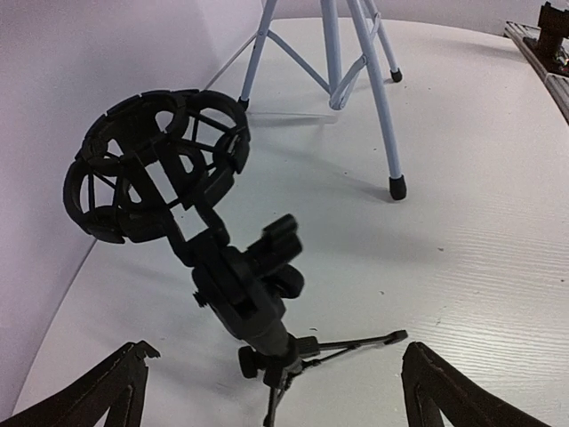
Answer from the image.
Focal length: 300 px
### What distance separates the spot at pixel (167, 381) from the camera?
Around 9.8 in.

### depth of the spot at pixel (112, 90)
Around 15.2 in.

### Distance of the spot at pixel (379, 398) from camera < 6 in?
No.

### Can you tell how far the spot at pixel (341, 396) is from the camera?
Around 8.6 in.

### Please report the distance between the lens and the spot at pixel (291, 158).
Around 15.8 in.

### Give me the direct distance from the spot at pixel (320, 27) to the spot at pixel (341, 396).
Around 31.7 in.

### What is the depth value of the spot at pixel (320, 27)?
Around 27.6 in.

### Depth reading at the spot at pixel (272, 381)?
Around 6.4 in.

